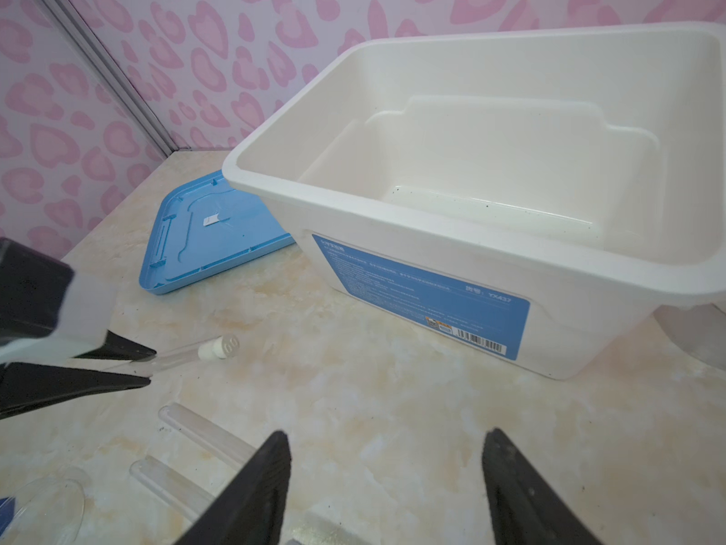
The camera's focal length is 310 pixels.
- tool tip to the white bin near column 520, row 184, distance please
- 33.9 cm
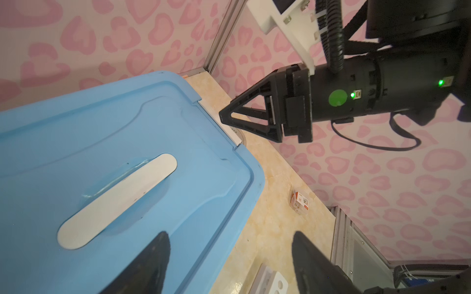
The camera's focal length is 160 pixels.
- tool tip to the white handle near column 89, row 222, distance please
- 12.8 cm
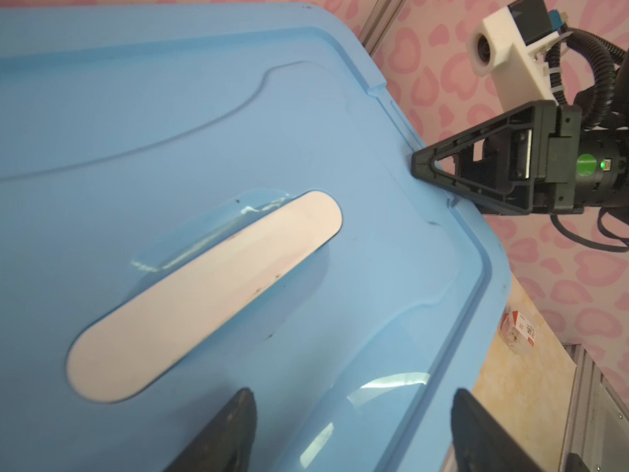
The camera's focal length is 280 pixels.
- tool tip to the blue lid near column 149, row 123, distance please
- 12.9 cm
